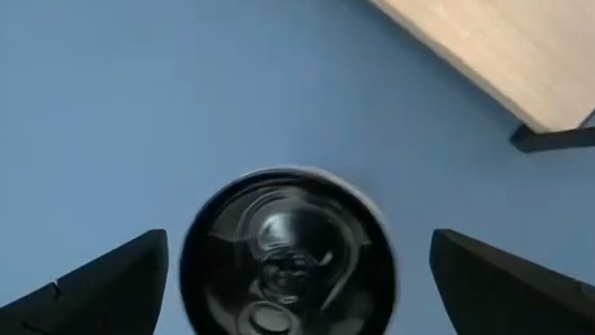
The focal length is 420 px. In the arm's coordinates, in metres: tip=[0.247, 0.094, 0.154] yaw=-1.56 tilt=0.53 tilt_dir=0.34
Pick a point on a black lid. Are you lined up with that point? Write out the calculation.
Black lid: pixel (289, 278)
Spot straight below the gripper: (299, 248)
Gap right in the image ≈ -0.002 m
Gap up in the image ≈ -0.007 m
Image right, in the arm's axes = (cos(yaw), sin(yaw)) = (cos(-1.56), sin(-1.56)) = (0.011, -1.000)
Image up, in the arm's axes = (-sin(yaw), cos(yaw)) = (1.000, 0.011)
Move = gap right × image right + gap up × image up = -0.002 × (0.011, -1.000) + (-0.007) × (1.000, 0.011) = (-0.007, 0.002) m
Goal = tip + move = (0.247, 0.094) + (-0.007, 0.002) = (0.240, 0.096) m
Length of the move = √((-0.007)² + 0.002²) = 0.007 m
Lined up (within 0.02 m)? 0.007 < 0.02, so yes
